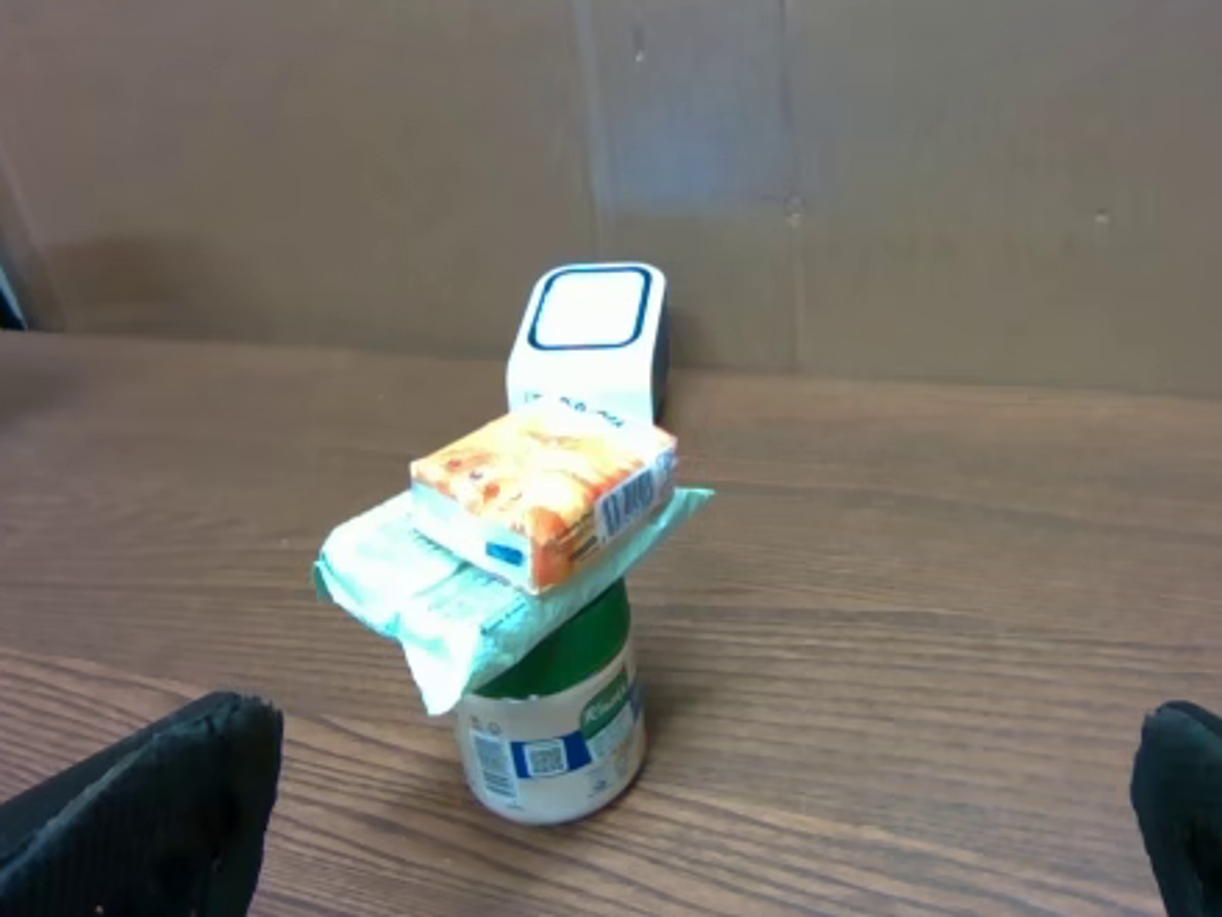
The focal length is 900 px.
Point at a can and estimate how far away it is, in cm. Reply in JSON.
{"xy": [554, 740], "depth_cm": 29.3}
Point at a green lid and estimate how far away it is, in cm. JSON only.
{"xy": [584, 643], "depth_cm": 28.9}
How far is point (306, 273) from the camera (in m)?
0.778
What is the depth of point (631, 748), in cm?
32.2
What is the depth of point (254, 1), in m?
0.683
